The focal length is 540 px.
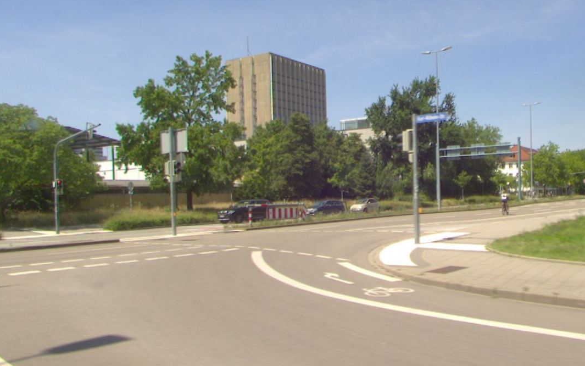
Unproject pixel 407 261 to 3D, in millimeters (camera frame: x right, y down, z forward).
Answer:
(2672, 1732, 12136)

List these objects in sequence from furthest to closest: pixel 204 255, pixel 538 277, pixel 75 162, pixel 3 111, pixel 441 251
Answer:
pixel 75 162 > pixel 3 111 > pixel 204 255 > pixel 441 251 > pixel 538 277

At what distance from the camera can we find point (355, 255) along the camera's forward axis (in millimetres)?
13569

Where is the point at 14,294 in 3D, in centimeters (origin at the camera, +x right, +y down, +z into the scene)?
(-450, 177, 950)

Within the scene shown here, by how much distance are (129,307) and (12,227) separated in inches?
1348

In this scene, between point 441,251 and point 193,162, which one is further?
point 193,162

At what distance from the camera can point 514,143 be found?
62.4 meters

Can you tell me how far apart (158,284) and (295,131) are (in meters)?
57.5

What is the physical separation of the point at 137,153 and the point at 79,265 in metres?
40.2

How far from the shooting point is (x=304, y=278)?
416 inches

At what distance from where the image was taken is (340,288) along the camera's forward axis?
9.34 m

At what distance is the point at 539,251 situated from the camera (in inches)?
447

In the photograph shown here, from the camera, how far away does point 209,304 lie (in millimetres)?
8201

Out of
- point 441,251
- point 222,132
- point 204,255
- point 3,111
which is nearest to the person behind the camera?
point 441,251

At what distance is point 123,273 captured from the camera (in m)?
11.6

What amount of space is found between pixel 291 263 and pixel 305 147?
53.3 metres

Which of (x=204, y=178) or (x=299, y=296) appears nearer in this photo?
(x=299, y=296)

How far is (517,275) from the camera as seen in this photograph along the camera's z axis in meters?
9.37

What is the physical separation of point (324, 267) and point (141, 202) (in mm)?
51270

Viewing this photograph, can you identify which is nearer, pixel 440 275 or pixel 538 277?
pixel 538 277

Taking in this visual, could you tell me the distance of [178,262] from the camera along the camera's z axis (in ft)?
42.4

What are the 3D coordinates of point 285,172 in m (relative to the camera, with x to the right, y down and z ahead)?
(-0.68, -1.12, 65.61)

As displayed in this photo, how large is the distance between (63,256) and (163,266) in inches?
183
